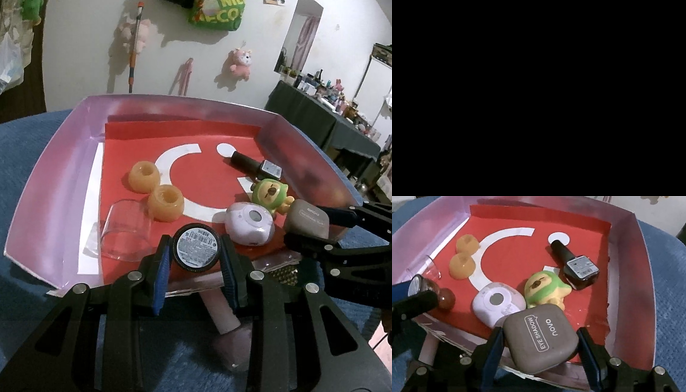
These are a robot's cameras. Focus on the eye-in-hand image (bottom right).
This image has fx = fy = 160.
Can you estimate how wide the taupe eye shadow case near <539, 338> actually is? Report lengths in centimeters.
4.7 cm

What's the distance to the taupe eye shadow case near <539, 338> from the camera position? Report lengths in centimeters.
10.4 cm

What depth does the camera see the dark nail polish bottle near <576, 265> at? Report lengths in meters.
0.179 m

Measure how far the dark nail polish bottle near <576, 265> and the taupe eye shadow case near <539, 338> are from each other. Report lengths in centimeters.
10.5 cm

